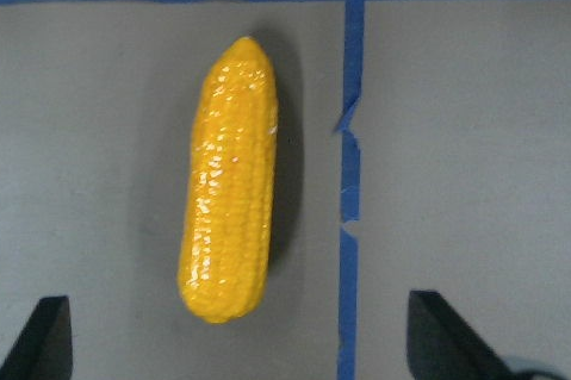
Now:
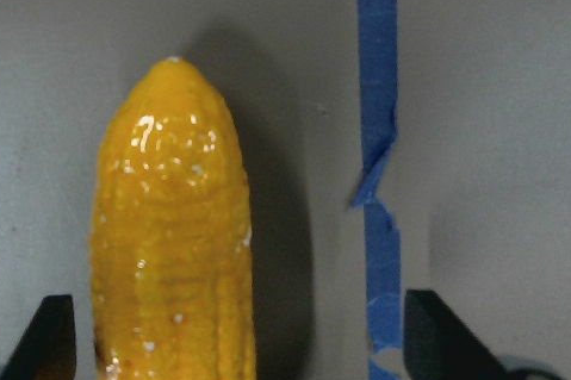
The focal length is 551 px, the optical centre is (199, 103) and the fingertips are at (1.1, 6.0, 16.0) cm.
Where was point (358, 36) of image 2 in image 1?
[343, 39]
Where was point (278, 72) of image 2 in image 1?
[298, 54]
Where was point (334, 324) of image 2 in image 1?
[317, 204]
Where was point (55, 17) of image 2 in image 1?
[188, 16]
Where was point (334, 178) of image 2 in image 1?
[324, 115]
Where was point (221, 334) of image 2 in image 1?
[255, 173]
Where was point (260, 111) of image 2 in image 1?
[285, 74]
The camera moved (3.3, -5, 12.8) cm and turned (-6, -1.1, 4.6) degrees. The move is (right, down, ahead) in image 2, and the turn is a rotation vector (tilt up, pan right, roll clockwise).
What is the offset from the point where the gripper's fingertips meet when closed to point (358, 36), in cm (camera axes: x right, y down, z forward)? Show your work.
Same point in image 1: (343, 39)
Lens distortion: small
Without the rotation = (343, 39) rotated by (6, 1.1, -4.6) degrees = (349, -33)
Parallax in y = -33 - 36 = -69 px
Pixels from centre = -33 - 103 = -136 px
Depth = (focal length · move down - pixels from centre · move ahead) / parallax = (551 · (-5) - (-136) · 12.8) / (-69) = (-2755 - (-1740.8)) / (-69) = -1014.2 / (-69) = 14.7 cm
Right of the camera = (x - centre x) · depth / focal length = (358 - 199) · 14.7 / 551 = 4.2 cm
Down from the camera = (y - centre y) · depth / focal length = (36 - 103) · 14.7 / 551 = -1.8 cm
Offset = (right, down, depth) - fingertips = (4.2, -1.8, 14.7) - (1.1, 6.0, 16.0) = (3.1, -7.8, -1.3) cm
Between the fingers? no
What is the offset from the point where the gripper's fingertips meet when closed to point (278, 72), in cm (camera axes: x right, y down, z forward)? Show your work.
Same point in image 1: (298, 54)
Lens distortion: small
Without the rotation = (298, 54) rotated by (6, 1.1, -4.6) degrees = (304, -14)
Parallax in y = -14 - 72 = -86 px
Pixels from centre = -14 - 103 = -117 px
Depth = (focal length · move down - pixels from centre · move ahead) / parallax = (551 · (-5) - (-117) · 12.8) / (-86) = (-2755 - (-1497.6)) / (-86) = -1257.4 / (-86) = 14.6 cm
Right of the camera = (x - centre x) · depth / focal length = (278 - 199) · 14.6 / 551 = 2.1 cm
Down from the camera = (y - centre y) · depth / focal length = (72 - 103) · 14.6 / 551 = -0.8 cm
Offset = (right, down, depth) - fingertips = (2.1, -0.8, 14.6) - (1.1, 6.0, 16.0) = (1.0, -6.8, -1.4) cm
Between the fingers? no
